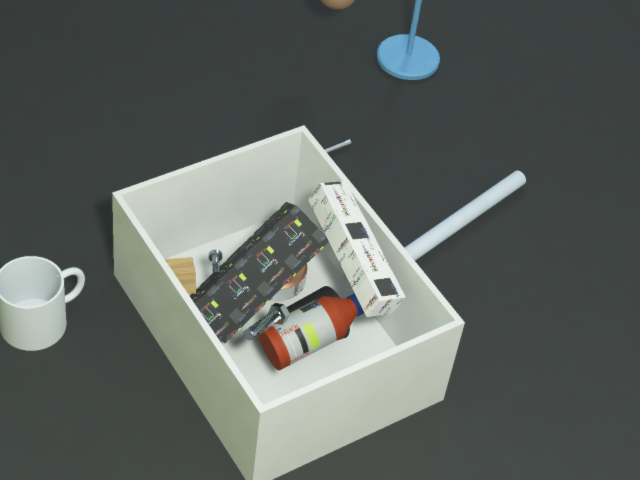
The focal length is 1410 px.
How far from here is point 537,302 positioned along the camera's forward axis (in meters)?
2.052

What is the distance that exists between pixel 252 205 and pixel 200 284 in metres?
0.143

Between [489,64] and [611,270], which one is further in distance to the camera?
[489,64]

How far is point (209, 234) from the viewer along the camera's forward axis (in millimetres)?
2051

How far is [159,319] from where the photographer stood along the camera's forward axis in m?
1.894

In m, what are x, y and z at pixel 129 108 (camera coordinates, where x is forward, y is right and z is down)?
(2.239, -0.303, -0.209)

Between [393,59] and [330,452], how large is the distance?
782mm

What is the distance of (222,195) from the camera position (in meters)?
2.003

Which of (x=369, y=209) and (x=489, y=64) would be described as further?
(x=489, y=64)

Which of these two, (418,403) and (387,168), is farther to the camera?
(387,168)

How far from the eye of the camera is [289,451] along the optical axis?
5.845 feet

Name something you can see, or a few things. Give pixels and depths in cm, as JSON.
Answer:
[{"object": "block", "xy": [184, 272], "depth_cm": 189.8}]

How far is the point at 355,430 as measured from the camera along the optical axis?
1.841 meters

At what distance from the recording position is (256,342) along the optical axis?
1.951 meters

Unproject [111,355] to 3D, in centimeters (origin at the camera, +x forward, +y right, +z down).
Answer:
(191.6, -28.4, 15.7)

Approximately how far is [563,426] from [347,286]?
0.366 metres

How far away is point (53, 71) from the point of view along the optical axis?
2280 mm

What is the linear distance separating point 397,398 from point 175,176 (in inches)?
16.74
